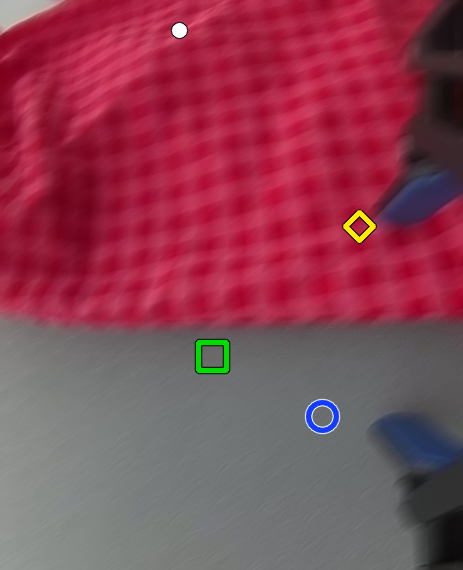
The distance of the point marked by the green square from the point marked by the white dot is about 17.4 centimeters.
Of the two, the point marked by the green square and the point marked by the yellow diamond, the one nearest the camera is the point marked by the yellow diamond.
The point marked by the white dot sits 20.8 centimeters from the camera.
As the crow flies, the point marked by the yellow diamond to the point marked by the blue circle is 7.6 centimeters.
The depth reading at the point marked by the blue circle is 16.5 centimeters.
